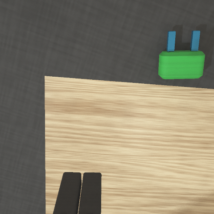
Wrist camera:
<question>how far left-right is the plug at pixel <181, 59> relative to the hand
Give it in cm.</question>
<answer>Should be 8 centimeters right.</answer>
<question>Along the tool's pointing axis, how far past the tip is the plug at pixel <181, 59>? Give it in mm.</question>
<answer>112 millimeters or so.</answer>
